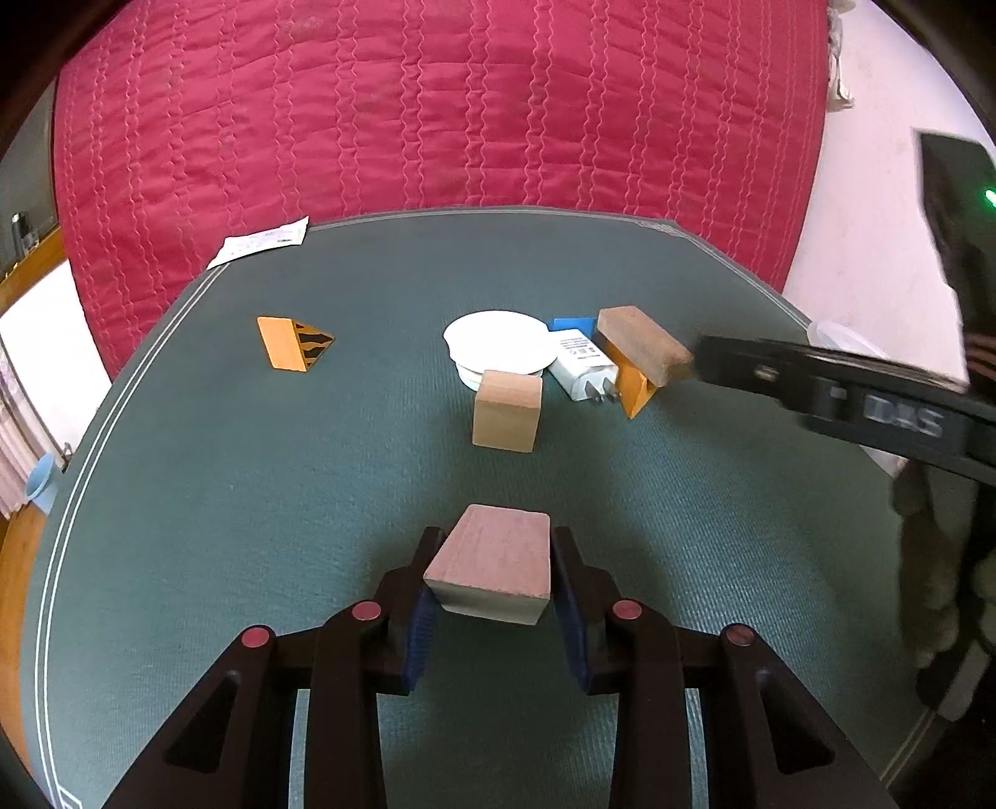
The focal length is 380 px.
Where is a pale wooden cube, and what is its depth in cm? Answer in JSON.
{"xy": [506, 409], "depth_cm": 17.2}
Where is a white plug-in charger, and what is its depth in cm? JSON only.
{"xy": [582, 366], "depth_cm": 20.2}
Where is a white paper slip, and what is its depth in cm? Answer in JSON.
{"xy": [259, 243], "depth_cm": 40.4}
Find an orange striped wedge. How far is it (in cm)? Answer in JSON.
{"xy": [294, 343], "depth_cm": 20.4}
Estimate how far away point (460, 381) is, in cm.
22.2
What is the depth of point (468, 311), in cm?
28.0
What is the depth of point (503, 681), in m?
0.114
